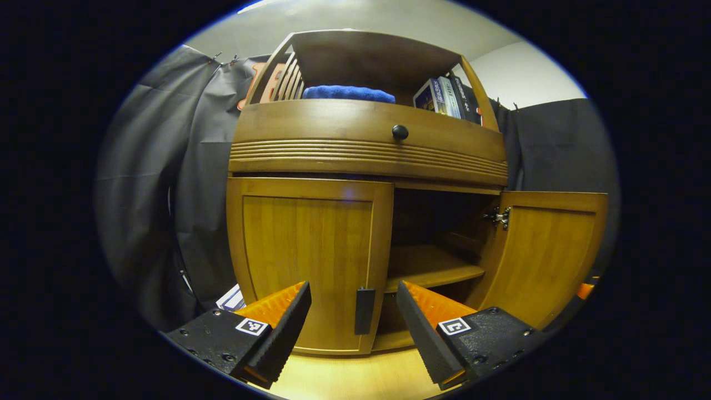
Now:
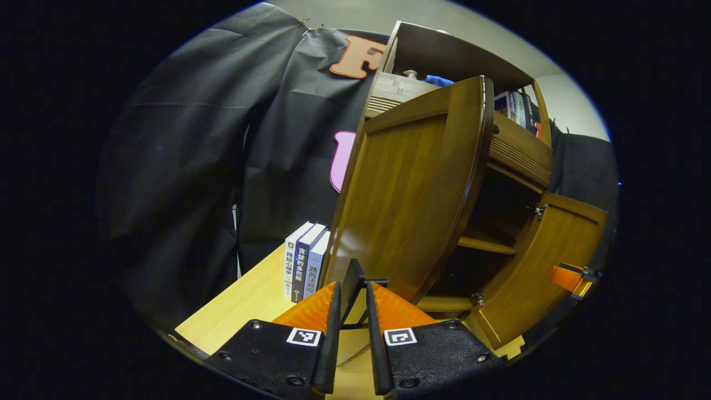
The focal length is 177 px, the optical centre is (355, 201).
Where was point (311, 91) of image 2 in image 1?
[221, 138]
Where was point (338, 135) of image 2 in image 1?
hidden
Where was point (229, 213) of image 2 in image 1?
[179, 276]
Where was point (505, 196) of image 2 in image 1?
[455, 206]
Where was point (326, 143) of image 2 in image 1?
hidden
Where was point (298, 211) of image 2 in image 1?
hidden
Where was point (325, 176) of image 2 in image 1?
hidden
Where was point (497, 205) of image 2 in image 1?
[450, 217]
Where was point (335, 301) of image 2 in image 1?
on the gripper
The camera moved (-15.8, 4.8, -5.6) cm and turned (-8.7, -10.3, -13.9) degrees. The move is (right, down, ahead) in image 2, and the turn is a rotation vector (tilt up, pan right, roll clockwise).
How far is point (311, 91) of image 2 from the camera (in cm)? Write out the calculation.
Match in image 1: (221, 138)
Lens distortion: too large to triangulate
Depth by eye ≈ 55.8 cm
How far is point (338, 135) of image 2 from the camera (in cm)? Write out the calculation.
Match in image 1: hidden, so can't triangulate
Depth by eye ≈ 64.0 cm
